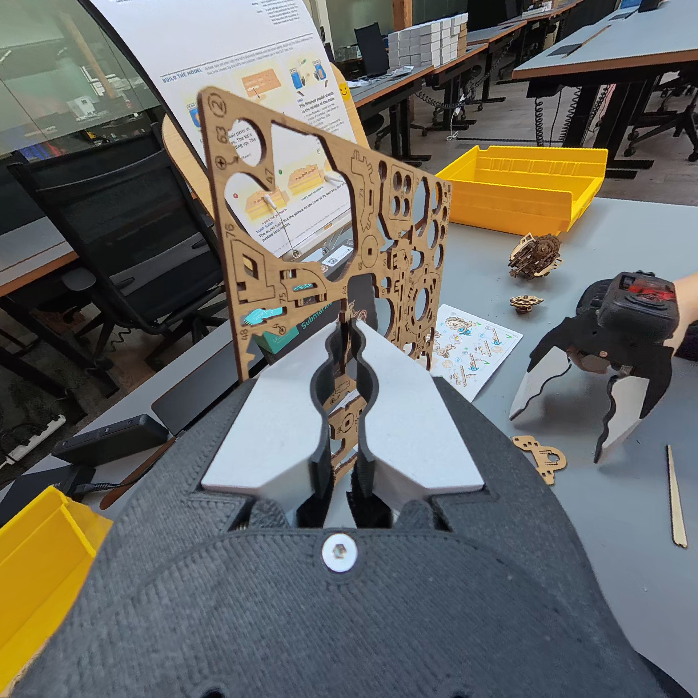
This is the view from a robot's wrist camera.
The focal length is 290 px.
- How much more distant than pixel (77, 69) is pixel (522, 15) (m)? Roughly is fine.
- 1.57 m.
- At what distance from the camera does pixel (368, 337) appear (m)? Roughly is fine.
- 0.12 m.
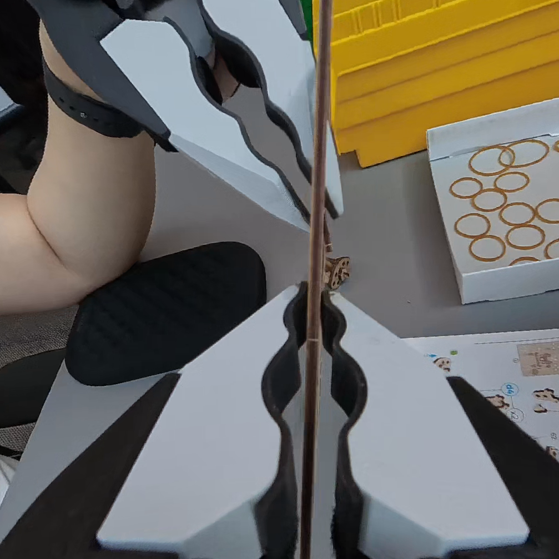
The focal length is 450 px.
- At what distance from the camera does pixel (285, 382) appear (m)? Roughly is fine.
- 0.10 m.
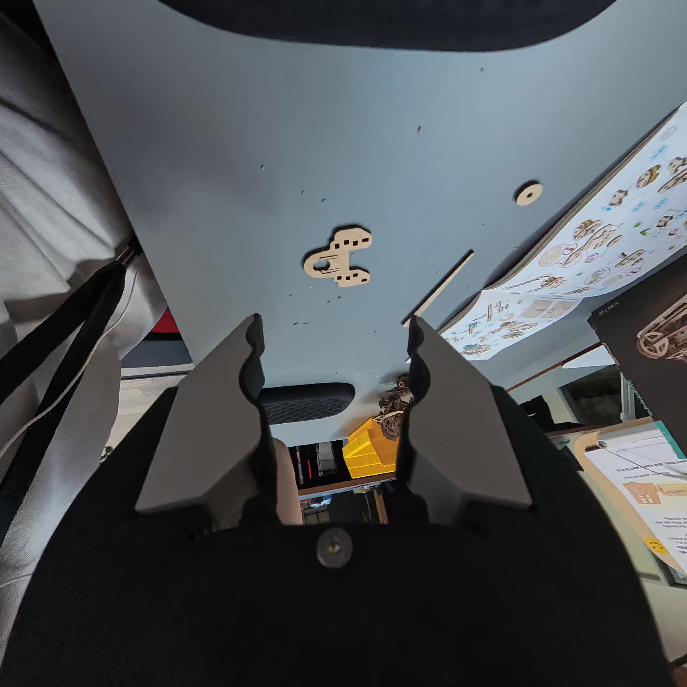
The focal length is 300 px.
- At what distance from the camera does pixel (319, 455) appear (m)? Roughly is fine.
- 2.99 m.
